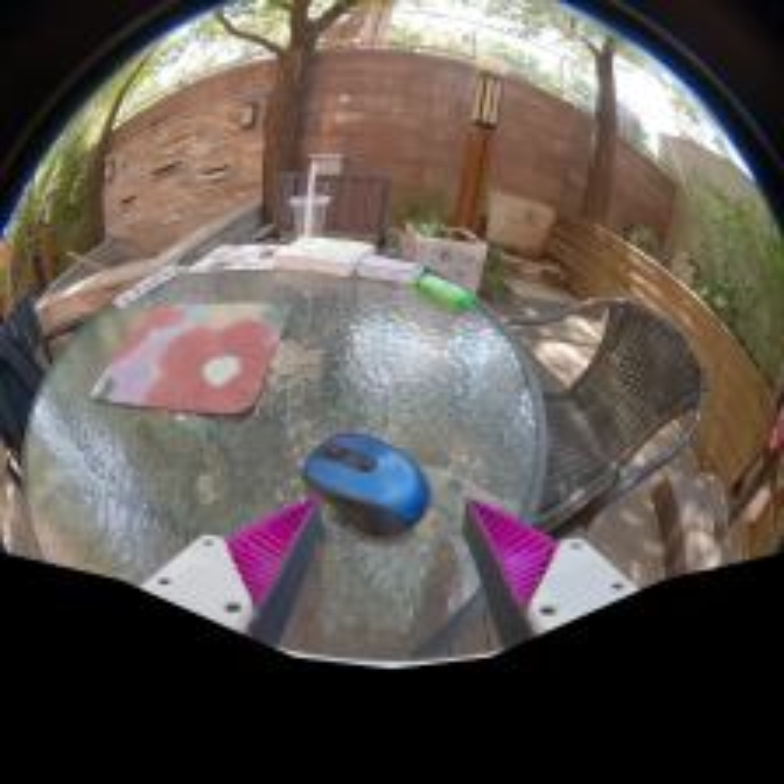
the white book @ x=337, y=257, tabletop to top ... 3 cm
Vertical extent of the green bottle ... 2 cm
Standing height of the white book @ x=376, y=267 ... 2 cm
